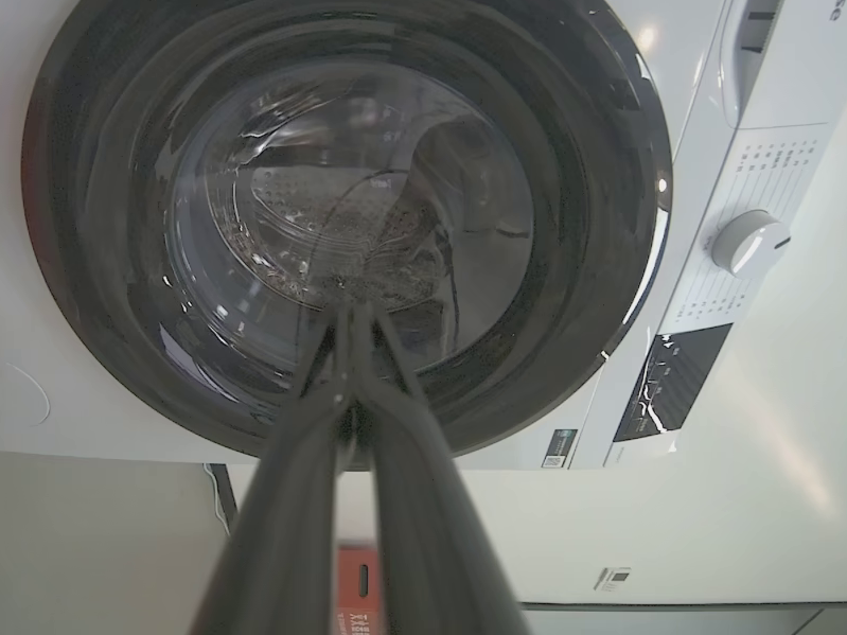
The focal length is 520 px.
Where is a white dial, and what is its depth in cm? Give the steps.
Pixel: (754, 237)
Opposite edges: (730, 273), (770, 215)
Size in the image = √((770 − 730)² + (273 − 215)²) = 70 px
True size ≈ 5.7 cm
Depth = focal length × true size / size in the image = 520 × 5.7 / 70 = 42.3 cm
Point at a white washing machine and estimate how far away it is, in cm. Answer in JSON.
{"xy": [212, 100], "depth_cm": 39.4}
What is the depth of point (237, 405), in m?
0.509
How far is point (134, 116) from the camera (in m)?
0.378
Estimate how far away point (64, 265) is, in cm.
42.7
